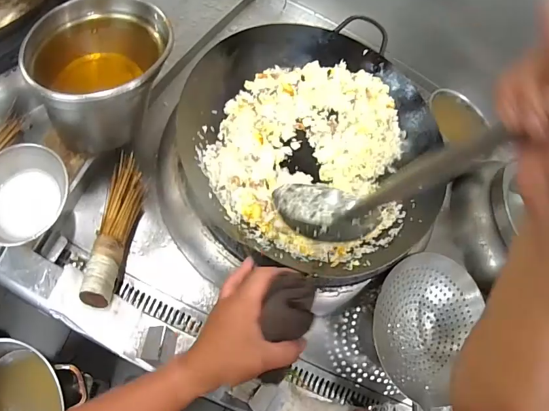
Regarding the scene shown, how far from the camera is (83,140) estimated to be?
0.66 m

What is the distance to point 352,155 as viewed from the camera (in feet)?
2.33

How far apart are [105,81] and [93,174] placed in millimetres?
182

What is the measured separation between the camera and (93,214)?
2.266 feet

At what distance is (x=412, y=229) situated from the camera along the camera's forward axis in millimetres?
606

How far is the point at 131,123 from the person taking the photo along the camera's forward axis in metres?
0.69

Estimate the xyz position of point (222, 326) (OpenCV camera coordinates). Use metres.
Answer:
(-0.051, 0.116, 0.376)

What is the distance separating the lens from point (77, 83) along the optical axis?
0.62 m

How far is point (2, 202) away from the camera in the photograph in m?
0.55

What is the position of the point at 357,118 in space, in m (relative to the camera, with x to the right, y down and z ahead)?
(0.150, -0.166, 0.728)

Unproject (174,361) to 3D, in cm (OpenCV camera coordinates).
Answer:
(-10.2, 15.0, 36.7)

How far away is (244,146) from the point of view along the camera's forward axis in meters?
0.65

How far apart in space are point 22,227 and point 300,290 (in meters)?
0.48

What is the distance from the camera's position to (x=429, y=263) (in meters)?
0.71
